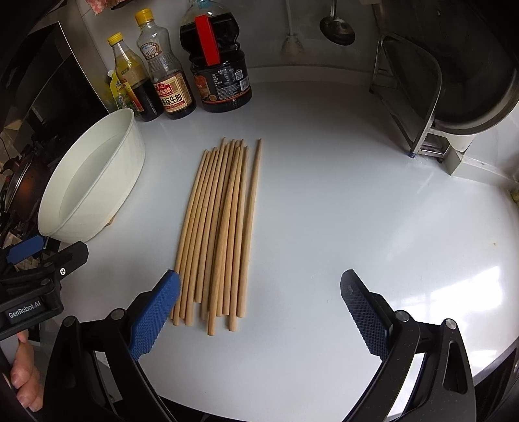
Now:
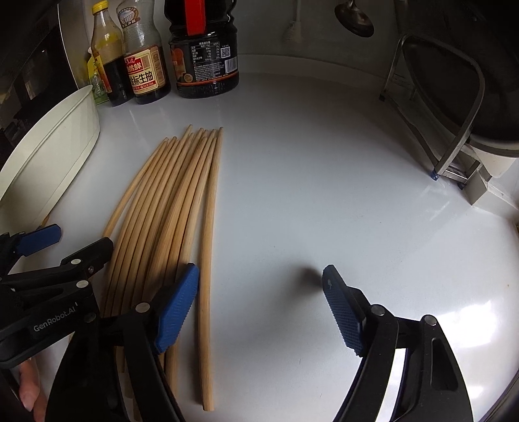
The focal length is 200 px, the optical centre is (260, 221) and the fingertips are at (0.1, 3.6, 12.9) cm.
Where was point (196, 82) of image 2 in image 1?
[219, 101]
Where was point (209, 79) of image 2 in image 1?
[229, 98]
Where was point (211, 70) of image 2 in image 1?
[230, 90]
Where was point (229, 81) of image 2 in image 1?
[244, 96]
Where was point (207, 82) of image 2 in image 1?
[228, 100]
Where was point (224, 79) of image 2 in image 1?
[241, 96]
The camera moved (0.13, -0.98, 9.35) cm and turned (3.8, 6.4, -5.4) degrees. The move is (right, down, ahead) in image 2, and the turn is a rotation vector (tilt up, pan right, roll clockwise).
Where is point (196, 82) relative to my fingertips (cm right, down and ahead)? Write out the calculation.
In image 1: (219, 101)
Lens distortion: too large to triangulate
Depth ≈ 22.0 cm
Right of the camera ≈ -9.1 cm
Down from the camera ≈ -19.5 cm
Offset = (right, down, depth) − fingertips = (-9.1, -19.5, 22.0) − (0.1, 3.6, 12.9) = (-9.2, -23.1, 9.1) cm
Is that point where the fingertips would close? no
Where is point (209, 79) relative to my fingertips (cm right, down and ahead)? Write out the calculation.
In image 1: (229, 98)
Lens distortion: too large to triangulate
Depth ≈ 22.0 cm
Right of the camera ≈ -7.2 cm
Down from the camera ≈ -19.7 cm
Offset = (right, down, depth) − fingertips = (-7.2, -19.7, 22.0) − (0.1, 3.6, 12.9) = (-7.3, -23.3, 9.1) cm
Is that point where the fingertips would close? no
